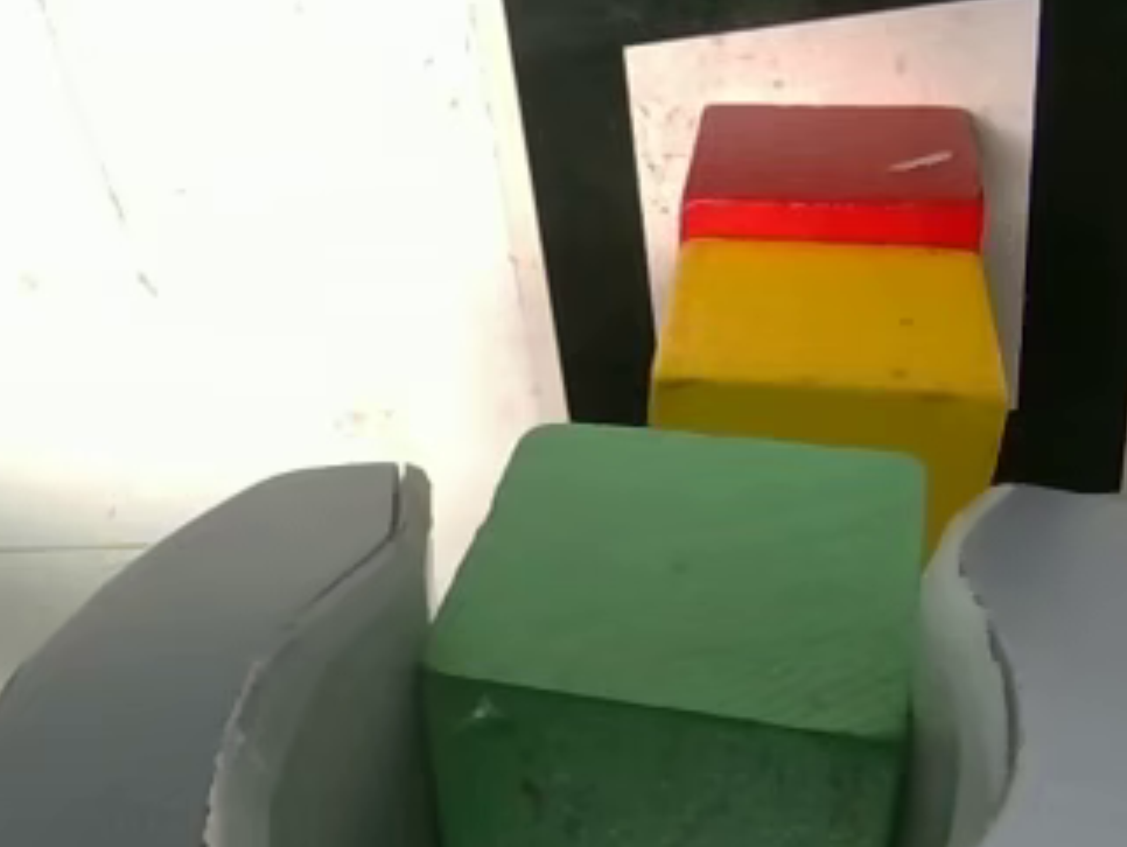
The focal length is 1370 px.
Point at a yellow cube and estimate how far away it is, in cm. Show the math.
Position in the image: (852, 344)
Endpoints: (666, 332), (1003, 413)
Size in the image = √((1003 − 666)² + (413 − 332)²) = 347 px
Actual size ≈ 4.1 cm
Depth = focal length × actual size ÷ size in the image = 1370 × 4.1 ÷ 347 = 16.2 cm
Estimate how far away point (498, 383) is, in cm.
25.8
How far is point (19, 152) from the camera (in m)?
0.251
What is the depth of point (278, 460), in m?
0.281
